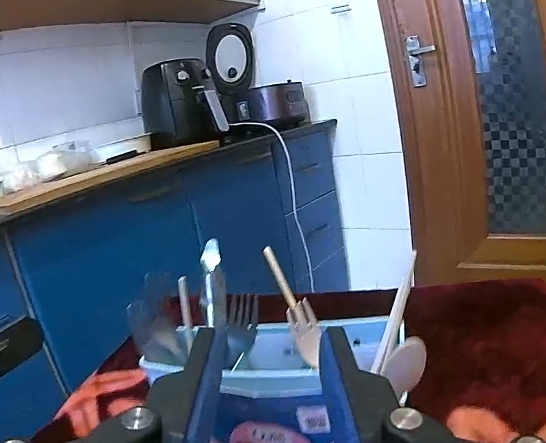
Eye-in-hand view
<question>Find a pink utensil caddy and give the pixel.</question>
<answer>pink utensil caddy not visible</answer>
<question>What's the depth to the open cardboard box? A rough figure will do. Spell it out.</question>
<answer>not in frame</answer>
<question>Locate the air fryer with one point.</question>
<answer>[174, 102]</answer>
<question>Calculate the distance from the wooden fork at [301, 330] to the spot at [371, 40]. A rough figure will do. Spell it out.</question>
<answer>four feet</answer>
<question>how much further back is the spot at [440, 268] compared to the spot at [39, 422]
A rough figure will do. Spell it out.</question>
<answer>three feet</answer>
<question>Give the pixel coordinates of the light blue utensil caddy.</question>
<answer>[274, 392]</answer>
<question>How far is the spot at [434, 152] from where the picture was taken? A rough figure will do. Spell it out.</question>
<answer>five feet</answer>
